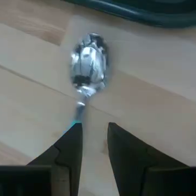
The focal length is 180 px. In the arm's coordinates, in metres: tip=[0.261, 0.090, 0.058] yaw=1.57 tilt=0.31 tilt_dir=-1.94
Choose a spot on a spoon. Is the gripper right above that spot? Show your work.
Spoon: at (88, 60)
Spot straight below the gripper: (109, 99)
Gap right in the picture ≈ -0.020 m
Gap up in the picture ≈ 0.038 m
Picture right, in the arm's axes = (cos(yaw), sin(yaw)) = (cos(1.57), sin(1.57)) = (0.001, 1.000)
Picture up, in the arm's axes = (-sin(yaw), cos(yaw)) = (-1.000, 0.001)
Move = gap right · picture right + gap up · picture up = -0.020 · (0.001, 1.000) + 0.038 · (-1.000, 0.001) = (-0.038, -0.020) m
Goal = tip + move = (0.261, 0.090) + (-0.038, -0.020) = (0.223, 0.070) m
Distance to move = √((-0.038)² + (-0.020)²) = 0.043 m
Lined up (within 0.02 m)? 0.043 ≥ 0.02, so no
